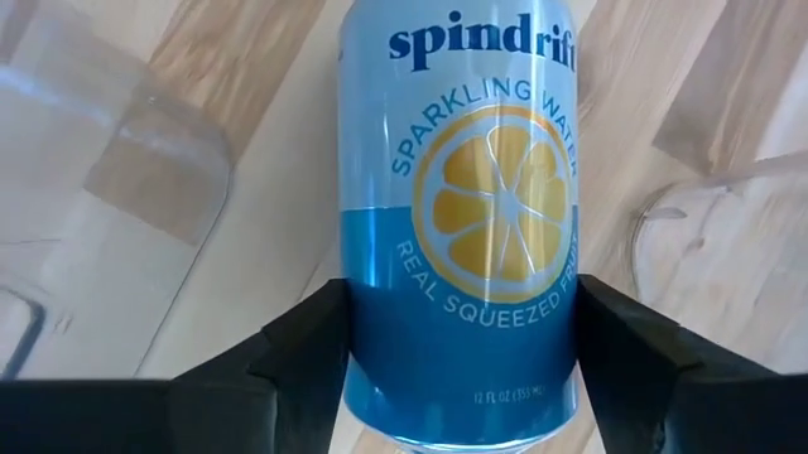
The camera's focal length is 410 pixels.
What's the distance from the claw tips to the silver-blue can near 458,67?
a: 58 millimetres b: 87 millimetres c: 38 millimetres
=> a: 58 millimetres
